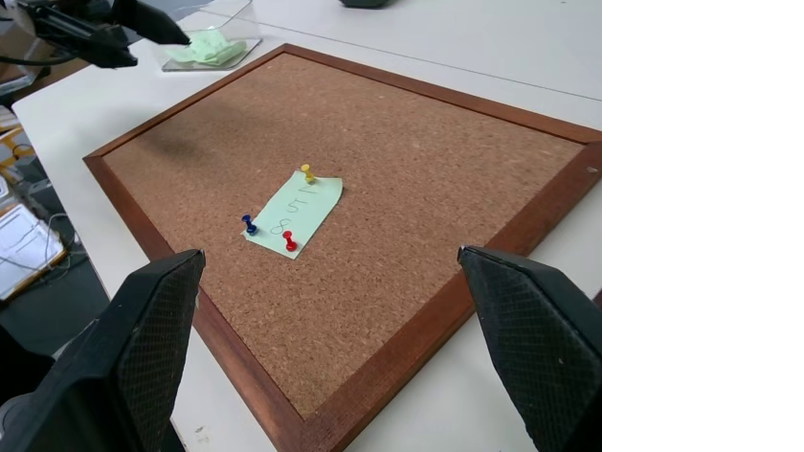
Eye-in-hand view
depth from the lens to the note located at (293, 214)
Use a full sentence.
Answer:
Relative to the camera, the note located at (293, 214) sits at a depth of 11 inches.
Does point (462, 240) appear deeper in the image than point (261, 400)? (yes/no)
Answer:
yes
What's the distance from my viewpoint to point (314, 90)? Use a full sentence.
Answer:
The camera sees point (314, 90) at a depth of 16 inches.
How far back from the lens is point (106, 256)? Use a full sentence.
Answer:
Point (106, 256) appears at a camera distance of 12 inches.
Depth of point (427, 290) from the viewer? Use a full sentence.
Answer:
Looking through the camera, point (427, 290) is about 8 inches away.
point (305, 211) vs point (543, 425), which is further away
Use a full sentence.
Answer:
Of point (305, 211) and point (543, 425), the camera is farther from point (305, 211).
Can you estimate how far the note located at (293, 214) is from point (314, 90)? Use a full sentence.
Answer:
The estimated distance from the note located at (293, 214) to point (314, 90) is 7 inches.
